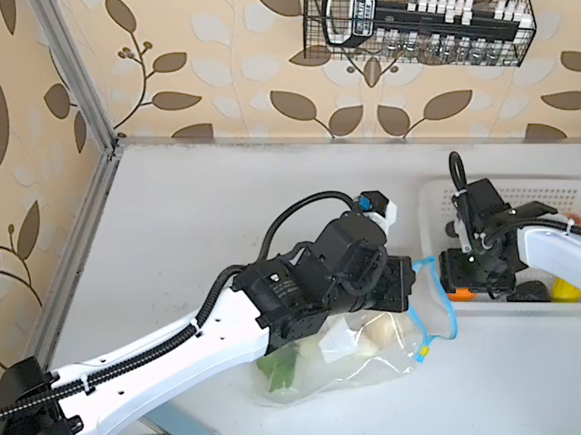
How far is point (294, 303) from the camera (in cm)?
53.2
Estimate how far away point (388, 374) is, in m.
0.773
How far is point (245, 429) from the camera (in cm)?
84.7
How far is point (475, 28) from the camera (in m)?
0.829
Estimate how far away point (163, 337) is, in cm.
47.9
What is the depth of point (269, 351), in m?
0.532
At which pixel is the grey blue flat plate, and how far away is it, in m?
(189, 433), 0.797 m
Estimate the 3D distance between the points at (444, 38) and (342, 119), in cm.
38.2
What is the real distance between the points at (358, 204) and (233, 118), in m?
0.631
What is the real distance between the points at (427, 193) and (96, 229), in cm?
65.5
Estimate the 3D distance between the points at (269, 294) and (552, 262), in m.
0.334
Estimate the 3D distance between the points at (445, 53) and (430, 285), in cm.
37.8
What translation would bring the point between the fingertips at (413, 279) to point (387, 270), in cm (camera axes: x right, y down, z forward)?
-4.4, -2.4, -9.2
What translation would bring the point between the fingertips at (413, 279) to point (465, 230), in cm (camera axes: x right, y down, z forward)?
8.2, -6.4, 4.9
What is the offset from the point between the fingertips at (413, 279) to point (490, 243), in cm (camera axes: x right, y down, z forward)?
9.1, -5.3, -4.8
